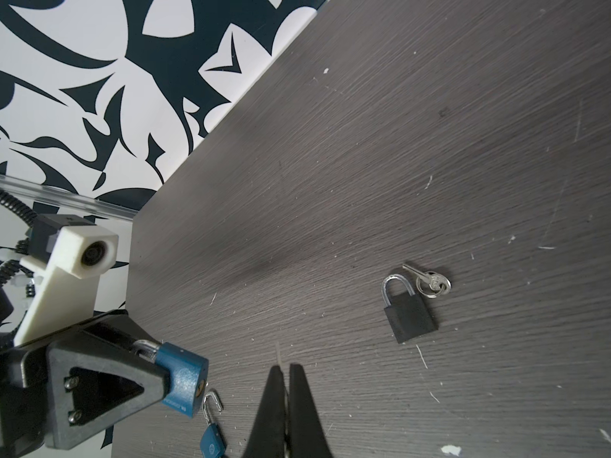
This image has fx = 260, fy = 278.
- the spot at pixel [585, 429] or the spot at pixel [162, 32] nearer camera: the spot at pixel [585, 429]
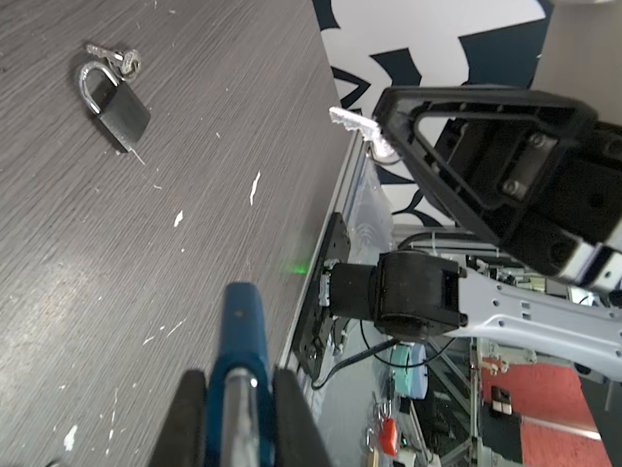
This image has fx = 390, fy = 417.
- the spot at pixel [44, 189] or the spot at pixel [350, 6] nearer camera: the spot at pixel [44, 189]
